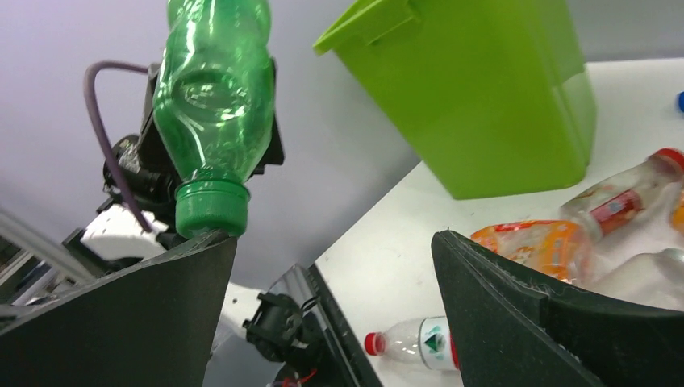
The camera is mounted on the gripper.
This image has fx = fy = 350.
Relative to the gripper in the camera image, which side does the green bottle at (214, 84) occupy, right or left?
Left.
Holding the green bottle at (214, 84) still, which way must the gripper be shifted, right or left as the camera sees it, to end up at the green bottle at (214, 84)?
Left.
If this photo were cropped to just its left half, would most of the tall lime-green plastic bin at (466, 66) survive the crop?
No.
